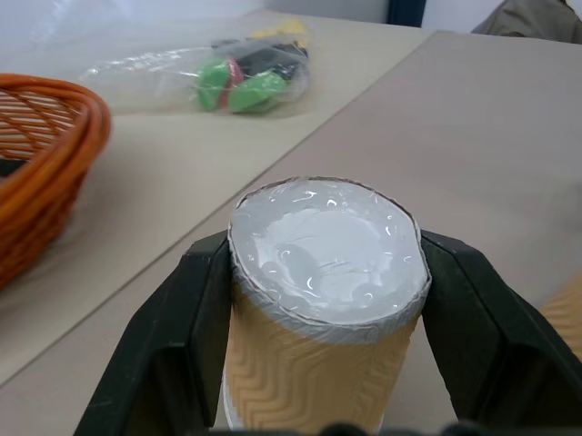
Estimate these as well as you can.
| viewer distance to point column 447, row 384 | 7.7 centimetres. |
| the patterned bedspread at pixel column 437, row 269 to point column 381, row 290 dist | No patterned bedspread visible. |
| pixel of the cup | column 323, row 300 |
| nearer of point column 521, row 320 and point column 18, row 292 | Point column 521, row 320. |
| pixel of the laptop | No laptop visible. |
